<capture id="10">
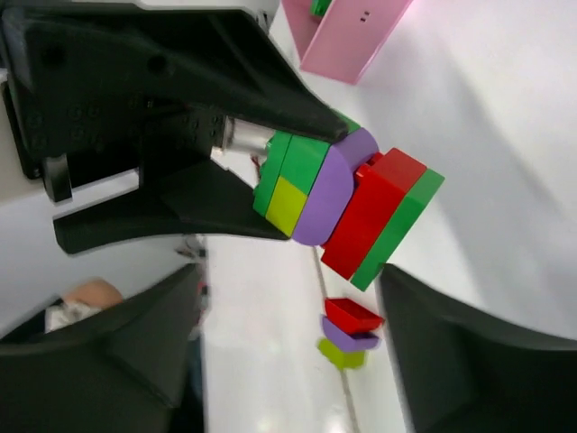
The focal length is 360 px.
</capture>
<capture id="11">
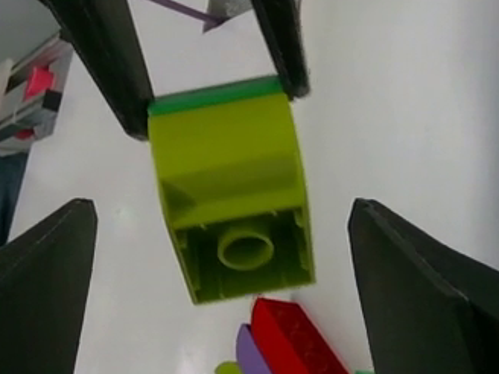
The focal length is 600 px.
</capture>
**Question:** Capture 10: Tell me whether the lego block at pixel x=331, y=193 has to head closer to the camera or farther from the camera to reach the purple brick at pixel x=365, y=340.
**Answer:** farther

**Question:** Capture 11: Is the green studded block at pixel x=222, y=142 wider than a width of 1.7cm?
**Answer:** yes

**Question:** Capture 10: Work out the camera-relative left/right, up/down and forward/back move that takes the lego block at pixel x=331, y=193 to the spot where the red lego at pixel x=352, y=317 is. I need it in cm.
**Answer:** 3.8cm to the right / 10.7cm down / 17.7cm forward

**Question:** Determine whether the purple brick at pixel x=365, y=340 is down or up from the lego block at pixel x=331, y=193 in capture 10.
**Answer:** down

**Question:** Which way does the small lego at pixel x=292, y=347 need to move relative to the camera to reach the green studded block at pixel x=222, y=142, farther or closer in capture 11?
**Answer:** closer

